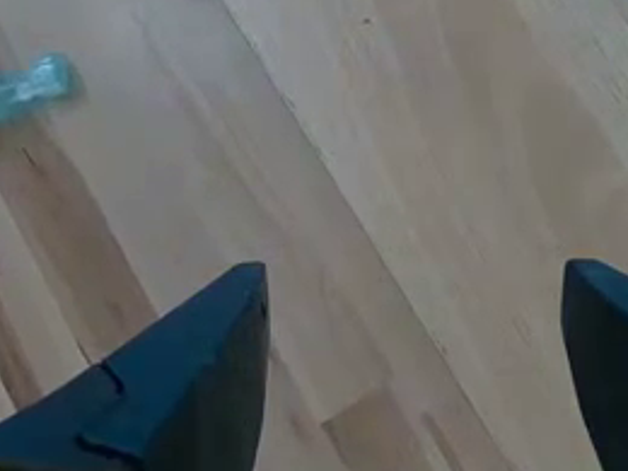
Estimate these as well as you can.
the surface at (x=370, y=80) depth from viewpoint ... 25.0 cm
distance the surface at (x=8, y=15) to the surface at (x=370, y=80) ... 26.8 cm
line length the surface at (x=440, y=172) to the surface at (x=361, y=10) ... 6.0 cm
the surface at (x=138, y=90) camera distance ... 41.5 cm
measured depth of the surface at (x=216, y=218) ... 40.4 cm
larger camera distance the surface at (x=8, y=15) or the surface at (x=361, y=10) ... The surface at (x=8, y=15)
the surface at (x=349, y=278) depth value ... 39.3 cm
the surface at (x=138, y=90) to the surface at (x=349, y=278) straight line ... 14.9 cm
